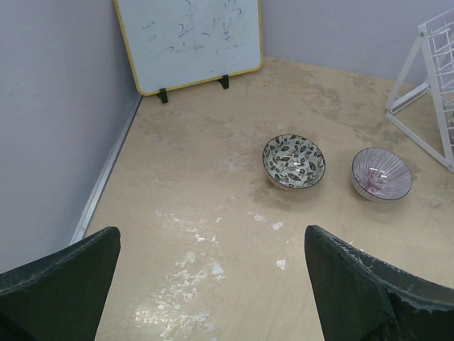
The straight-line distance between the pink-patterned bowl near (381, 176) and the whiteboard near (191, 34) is forty-eight centimetres.
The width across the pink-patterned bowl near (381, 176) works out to eleven centimetres.
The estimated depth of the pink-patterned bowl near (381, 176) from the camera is sixty-two centimetres.
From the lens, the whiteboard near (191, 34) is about sixty-four centimetres away.
